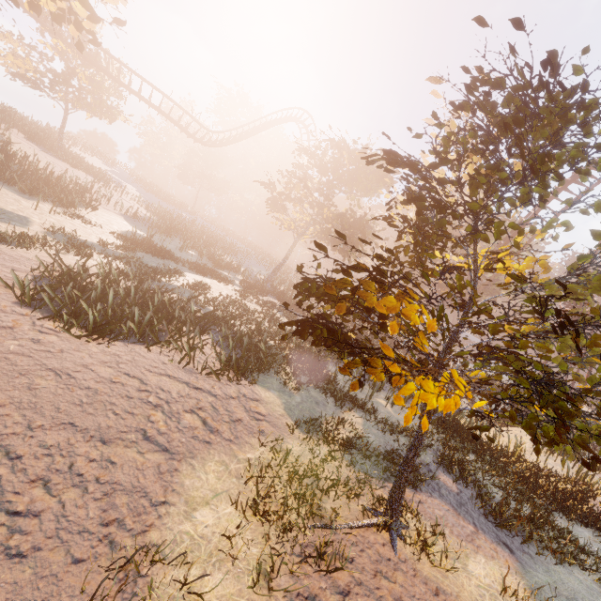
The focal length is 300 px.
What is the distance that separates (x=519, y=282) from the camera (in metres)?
3.65

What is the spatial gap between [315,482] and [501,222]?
232 inches

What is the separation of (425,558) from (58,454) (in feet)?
20.5

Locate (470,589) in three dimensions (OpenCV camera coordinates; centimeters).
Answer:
(283, 482, 501)

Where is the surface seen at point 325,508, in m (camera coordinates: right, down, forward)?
(0.46, 3.83, 5.53)

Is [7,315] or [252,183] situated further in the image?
[252,183]

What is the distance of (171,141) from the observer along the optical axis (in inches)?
2259

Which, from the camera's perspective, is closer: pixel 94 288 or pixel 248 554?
pixel 248 554

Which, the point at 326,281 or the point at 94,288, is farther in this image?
the point at 94,288

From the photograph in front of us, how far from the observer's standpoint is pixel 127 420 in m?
5.37

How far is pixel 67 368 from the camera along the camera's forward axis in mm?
5699

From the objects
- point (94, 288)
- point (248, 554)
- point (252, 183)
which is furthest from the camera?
point (252, 183)

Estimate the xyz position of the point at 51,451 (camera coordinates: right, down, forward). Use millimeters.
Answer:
(-3474, 2100, 4188)

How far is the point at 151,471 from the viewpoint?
477 centimetres

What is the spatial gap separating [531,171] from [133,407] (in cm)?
737

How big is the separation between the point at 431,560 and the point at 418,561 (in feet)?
0.76

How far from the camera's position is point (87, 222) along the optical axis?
1778cm

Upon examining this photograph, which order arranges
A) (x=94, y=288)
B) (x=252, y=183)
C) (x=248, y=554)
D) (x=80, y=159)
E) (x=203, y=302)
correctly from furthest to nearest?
1. (x=252, y=183)
2. (x=80, y=159)
3. (x=203, y=302)
4. (x=94, y=288)
5. (x=248, y=554)

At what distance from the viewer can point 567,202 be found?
416cm

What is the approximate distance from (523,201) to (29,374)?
26.3ft

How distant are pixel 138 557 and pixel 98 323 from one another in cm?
522

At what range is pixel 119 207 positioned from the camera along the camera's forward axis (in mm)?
24875

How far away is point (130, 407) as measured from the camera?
5.68 m
